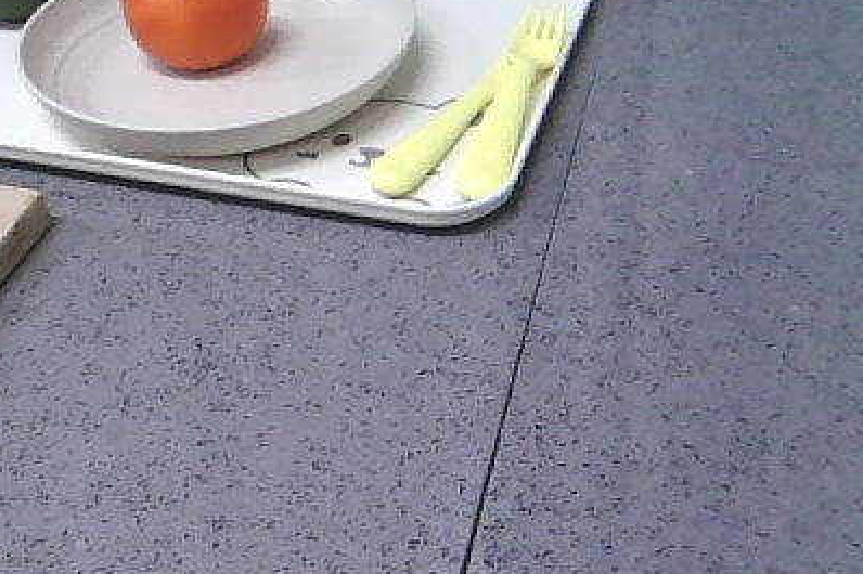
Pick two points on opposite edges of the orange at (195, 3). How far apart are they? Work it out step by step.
Physical size ≈ 7.1 cm
Edges: (122, 3), (267, 3)
Size in pixels = 267 - 122 = 145 px
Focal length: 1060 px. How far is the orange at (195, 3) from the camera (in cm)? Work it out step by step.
Depth = focal length * physical size / size in pixels = 1060 * 7.1 / 145 = 51.9 cm
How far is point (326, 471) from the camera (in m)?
0.360
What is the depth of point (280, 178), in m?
0.480
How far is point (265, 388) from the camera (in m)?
0.389
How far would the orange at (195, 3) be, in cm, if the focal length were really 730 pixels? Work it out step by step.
Depth = focal length * physical size / size in pixels = 730 * 7.1 / 145 = 35.7 cm
